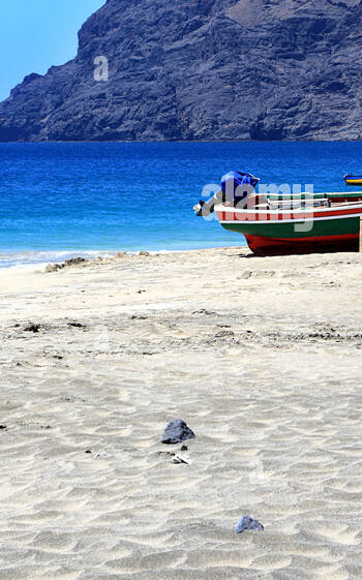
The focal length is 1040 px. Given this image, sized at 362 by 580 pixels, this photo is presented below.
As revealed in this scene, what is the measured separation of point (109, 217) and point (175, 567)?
37.7m

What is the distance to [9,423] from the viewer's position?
8217 millimetres

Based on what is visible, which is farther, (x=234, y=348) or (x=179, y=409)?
(x=234, y=348)

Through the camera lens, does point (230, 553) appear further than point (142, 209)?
No

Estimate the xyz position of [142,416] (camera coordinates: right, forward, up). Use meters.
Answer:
(-0.30, 8.32, -1.00)

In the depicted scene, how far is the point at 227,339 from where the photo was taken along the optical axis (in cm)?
1230

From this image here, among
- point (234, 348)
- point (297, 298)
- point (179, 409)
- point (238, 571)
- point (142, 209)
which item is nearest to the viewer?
point (238, 571)

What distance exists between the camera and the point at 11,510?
6.36m

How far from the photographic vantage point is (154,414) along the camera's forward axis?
27.5 feet

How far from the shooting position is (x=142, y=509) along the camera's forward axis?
6.22 m

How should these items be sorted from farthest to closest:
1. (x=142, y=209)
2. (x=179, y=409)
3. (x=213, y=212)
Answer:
1. (x=142, y=209)
2. (x=213, y=212)
3. (x=179, y=409)

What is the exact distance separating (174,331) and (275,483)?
6557mm

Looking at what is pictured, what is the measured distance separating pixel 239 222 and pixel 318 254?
2.06 metres

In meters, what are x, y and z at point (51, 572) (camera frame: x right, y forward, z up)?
(-0.65, 5.35, -1.42)

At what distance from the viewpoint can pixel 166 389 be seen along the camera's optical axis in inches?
365

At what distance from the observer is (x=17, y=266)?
85.1 ft

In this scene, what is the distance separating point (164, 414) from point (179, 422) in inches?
27.9

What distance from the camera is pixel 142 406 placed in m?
8.62

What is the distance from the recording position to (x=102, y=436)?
25.5 ft

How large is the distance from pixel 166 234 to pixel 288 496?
1156 inches

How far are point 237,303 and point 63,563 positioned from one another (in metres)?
10.8

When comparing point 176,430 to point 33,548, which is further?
point 176,430

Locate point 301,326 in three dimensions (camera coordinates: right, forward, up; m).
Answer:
(1.55, 13.28, -0.47)
